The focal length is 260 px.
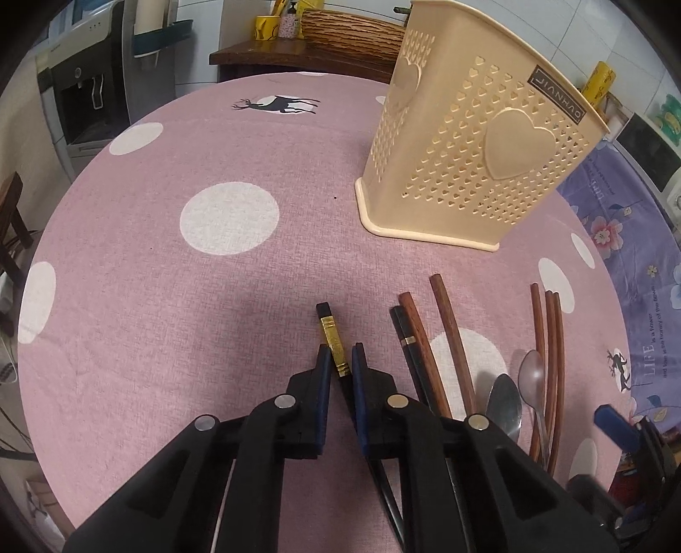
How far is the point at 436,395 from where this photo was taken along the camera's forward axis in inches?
4.96

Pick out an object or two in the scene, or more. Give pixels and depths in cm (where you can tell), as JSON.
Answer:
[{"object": "beige heart-pierced utensil holder", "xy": [476, 141], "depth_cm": 10.9}, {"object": "wicker basket", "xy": [353, 25]}, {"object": "water dispenser", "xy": [85, 85]}]

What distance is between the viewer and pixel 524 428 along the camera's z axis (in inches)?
5.05

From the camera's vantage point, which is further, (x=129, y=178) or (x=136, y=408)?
(x=129, y=178)

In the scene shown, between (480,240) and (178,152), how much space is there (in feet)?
0.92

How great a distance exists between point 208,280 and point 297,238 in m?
0.06

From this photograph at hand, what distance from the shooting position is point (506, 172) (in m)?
0.13

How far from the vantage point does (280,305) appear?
13.9 centimetres

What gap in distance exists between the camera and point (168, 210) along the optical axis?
15.2cm

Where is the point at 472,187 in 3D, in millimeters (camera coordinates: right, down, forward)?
(82, -62, 142)

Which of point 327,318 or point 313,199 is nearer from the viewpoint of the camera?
point 327,318

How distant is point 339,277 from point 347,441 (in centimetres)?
9.2

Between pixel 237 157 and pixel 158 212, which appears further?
pixel 237 157

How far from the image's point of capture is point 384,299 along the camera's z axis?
0.507 ft

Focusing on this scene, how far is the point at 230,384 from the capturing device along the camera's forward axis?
0.11 meters

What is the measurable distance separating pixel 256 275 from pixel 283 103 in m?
0.25

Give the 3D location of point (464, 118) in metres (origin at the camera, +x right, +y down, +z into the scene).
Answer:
(0.060, -0.082, 0.098)

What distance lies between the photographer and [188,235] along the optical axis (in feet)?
0.48
